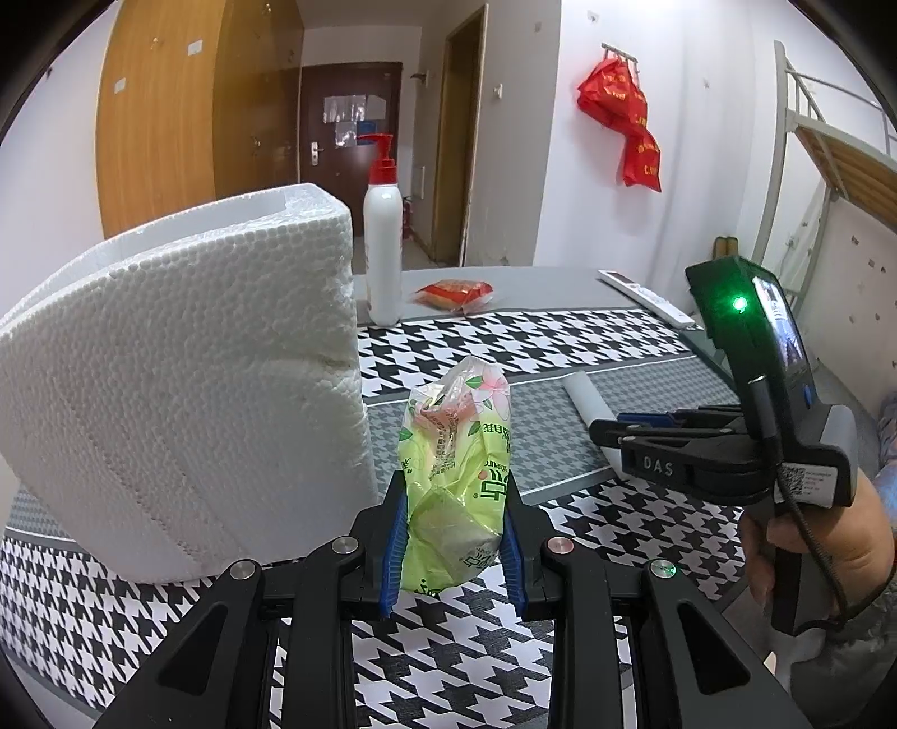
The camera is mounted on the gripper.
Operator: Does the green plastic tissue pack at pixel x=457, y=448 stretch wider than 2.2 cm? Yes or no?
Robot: Yes.
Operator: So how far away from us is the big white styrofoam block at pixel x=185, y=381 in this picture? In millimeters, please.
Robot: From the viewpoint of this photo, the big white styrofoam block at pixel x=185, y=381 is 78 mm away.
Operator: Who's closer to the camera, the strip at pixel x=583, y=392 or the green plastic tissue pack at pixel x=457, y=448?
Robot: In the depth comparison of the strip at pixel x=583, y=392 and the green plastic tissue pack at pixel x=457, y=448, the closer one is the green plastic tissue pack.
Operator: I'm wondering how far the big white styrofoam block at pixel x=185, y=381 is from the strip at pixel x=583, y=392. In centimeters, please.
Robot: distance from the strip at pixel x=583, y=392 to the big white styrofoam block at pixel x=185, y=381 is roughly 27.2 cm
